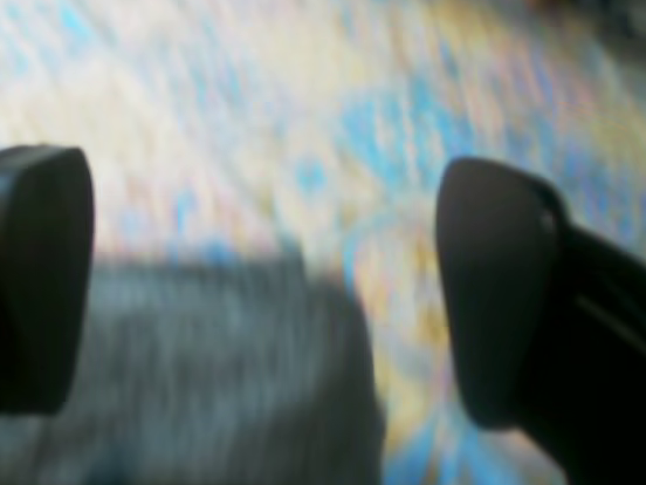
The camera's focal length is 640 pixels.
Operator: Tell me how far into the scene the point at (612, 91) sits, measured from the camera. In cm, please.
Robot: The depth is 51.8 cm.
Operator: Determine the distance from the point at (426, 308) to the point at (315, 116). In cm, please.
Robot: Straight line: 13.7 cm.
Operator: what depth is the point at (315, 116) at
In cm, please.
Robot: 37.9 cm.
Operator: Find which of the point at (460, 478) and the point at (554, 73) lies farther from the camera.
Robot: That's the point at (554, 73).
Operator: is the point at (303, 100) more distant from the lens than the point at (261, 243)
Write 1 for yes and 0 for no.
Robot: 1
